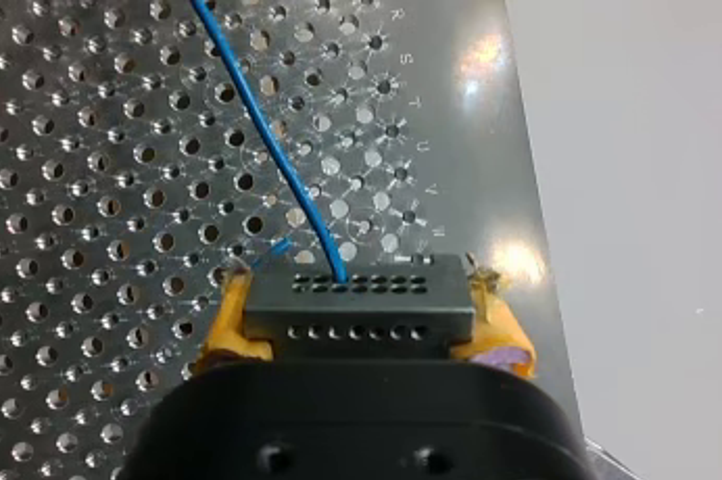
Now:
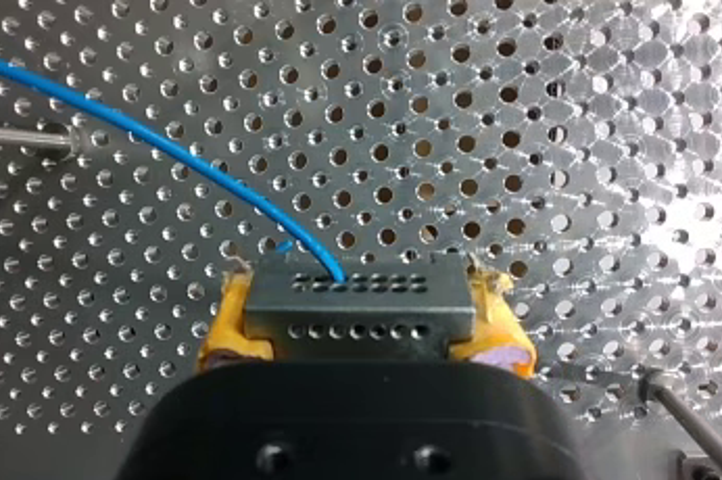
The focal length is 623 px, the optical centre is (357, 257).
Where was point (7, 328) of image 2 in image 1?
out of view
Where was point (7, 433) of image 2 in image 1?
out of view
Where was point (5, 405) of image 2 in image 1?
out of view
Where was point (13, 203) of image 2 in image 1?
out of view
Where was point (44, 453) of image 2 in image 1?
out of view
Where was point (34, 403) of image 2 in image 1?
out of view
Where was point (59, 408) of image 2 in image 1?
out of view
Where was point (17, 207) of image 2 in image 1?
out of view
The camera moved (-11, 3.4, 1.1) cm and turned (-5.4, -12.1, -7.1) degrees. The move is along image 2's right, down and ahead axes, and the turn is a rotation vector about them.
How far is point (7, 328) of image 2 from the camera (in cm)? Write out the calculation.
Match in image 1: out of view, so can't triangulate
Estimated depth ~ 33.8 cm
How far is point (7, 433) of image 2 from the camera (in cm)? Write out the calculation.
Match in image 1: out of view, so can't triangulate
Estimated depth ~ 34.6 cm
